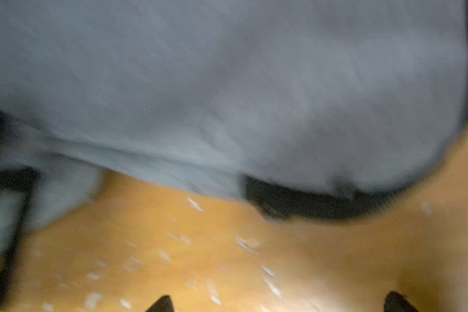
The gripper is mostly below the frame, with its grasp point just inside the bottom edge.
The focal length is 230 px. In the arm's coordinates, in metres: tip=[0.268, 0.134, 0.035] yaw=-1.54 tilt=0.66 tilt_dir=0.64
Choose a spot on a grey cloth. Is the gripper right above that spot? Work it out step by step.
Grey cloth: pixel (189, 79)
Spot straight below the gripper: (293, 282)
Offset right in the image ≈ -0.056 m
Offset up in the image ≈ 0.105 m
Image right, in the arm's axes = (cos(yaw), sin(yaw)) = (cos(-1.54), sin(-1.54)) = (0.031, -1.000)
Image up, in the arm's axes = (-sin(yaw), cos(yaw)) = (1.000, 0.031)
Move = offset right * image right + offset up * image up = -0.056 * (0.031, -1.000) + 0.105 * (1.000, 0.031) = (0.103, 0.059) m
Goal = tip + move = (0.268, 0.134) + (0.103, 0.059) = (0.371, 0.193) m
Distance to move = sqrt(0.103^2 + 0.059^2) = 0.119 m
Lined up (within 0.02 m)? 0.119 >= 0.02, so no
